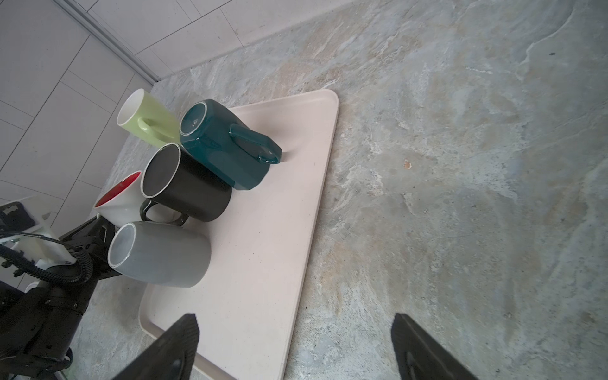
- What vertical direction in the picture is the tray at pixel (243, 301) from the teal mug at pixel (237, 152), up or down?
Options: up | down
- down
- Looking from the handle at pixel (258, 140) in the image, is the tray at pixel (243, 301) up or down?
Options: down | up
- down
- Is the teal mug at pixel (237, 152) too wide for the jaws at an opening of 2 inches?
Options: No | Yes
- Yes
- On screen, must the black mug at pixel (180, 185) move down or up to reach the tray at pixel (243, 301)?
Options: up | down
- down
